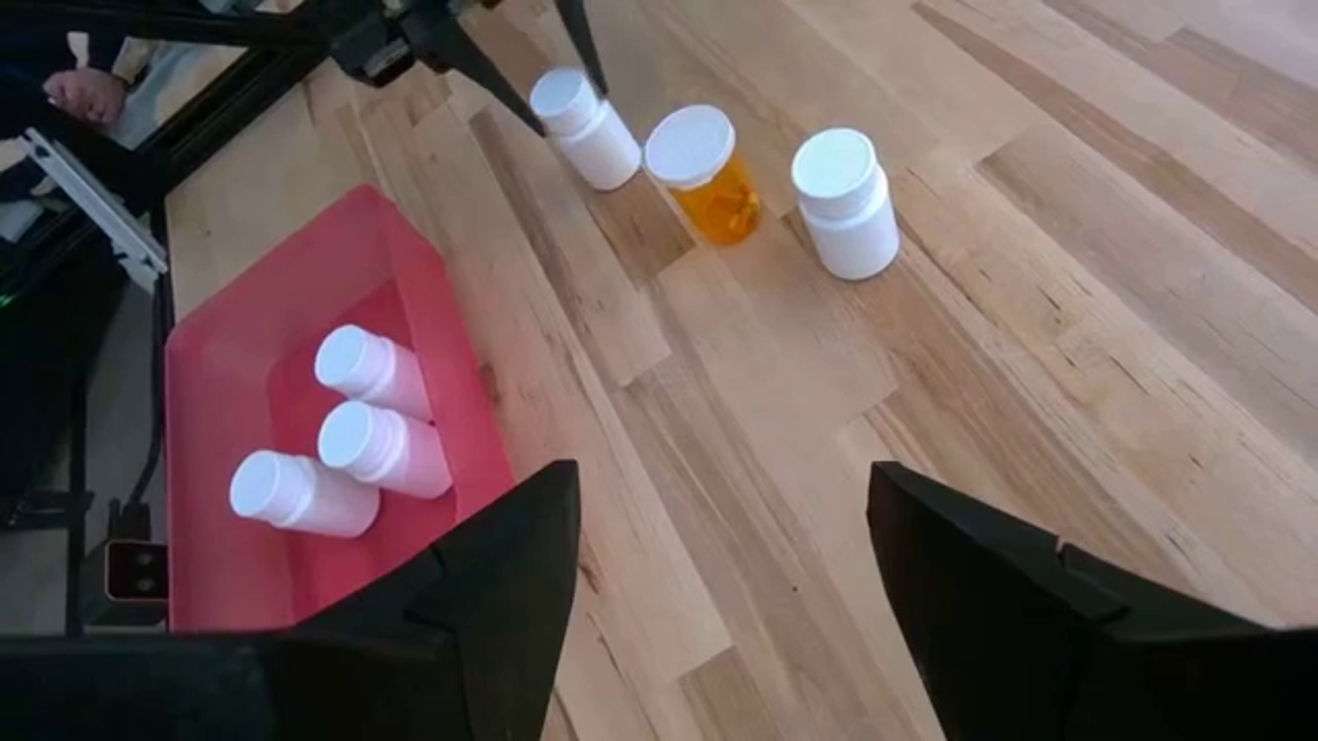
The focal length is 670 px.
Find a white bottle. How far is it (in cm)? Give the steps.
Position in the image: (587, 130)
Edges: (547, 72), (623, 182)
Size in pixels = √((623 - 547)² + (182 - 72)²) = 134 px
Physical size ≈ 7.7 cm
Depth = focal length × physical size / size in pixels = 670 × 7.7 / 134 = 38.5 cm
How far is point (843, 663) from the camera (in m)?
0.277
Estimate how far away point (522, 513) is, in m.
0.084
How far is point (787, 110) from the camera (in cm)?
39.3
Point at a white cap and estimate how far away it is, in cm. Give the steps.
Position in the image: (692, 140)
Edges: (660, 180), (720, 112)
Size in pixels = √((720 - 660)² + (180 - 112)²) = 91 px
Physical size ≈ 4.4 cm
Depth = focal length × physical size / size in pixels = 670 × 4.4 / 91 = 32.4 cm
